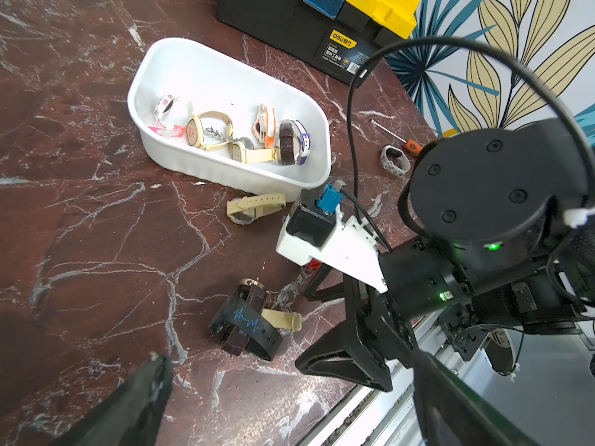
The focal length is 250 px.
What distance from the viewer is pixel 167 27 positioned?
399mm

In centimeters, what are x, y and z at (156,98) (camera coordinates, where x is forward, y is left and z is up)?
(31.7, 18.2, 15.1)

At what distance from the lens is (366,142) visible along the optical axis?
1.717ft

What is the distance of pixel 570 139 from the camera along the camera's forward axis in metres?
0.11

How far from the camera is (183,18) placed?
424 mm

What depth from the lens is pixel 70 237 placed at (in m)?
0.24

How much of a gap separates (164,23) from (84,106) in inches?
8.22

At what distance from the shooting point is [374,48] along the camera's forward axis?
0.50 metres

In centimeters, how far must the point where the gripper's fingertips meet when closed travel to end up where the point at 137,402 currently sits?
5.0

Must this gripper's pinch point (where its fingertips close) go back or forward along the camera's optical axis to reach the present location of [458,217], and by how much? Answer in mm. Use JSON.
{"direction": "forward", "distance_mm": 33}

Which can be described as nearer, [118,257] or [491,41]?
[118,257]

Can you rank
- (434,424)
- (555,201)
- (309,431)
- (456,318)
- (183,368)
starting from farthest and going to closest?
(456,318)
(309,431)
(183,368)
(555,201)
(434,424)

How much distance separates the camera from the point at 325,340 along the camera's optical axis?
0.681ft

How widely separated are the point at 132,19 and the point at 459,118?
744 millimetres

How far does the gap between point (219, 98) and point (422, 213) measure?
0.35 metres

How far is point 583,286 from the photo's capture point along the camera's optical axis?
157mm

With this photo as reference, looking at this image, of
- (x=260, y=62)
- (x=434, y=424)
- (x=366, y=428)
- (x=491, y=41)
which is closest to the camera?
(x=434, y=424)

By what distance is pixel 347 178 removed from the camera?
0.45m

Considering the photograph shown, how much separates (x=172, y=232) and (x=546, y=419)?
2.136ft

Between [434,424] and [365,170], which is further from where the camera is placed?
[365,170]

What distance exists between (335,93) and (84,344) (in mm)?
559

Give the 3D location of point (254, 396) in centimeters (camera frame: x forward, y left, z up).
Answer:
(25.6, 4.5, -16.8)

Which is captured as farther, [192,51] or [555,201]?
[192,51]

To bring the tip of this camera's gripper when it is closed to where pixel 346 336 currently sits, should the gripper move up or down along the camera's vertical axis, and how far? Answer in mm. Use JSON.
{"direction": "down", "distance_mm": 28}

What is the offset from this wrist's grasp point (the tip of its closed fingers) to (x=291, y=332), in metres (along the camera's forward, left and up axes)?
(0.203, 0.005, -0.073)

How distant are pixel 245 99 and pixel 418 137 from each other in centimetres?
45.7

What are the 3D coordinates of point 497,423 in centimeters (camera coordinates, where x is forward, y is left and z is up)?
(6.4, -5.0, -4.7)
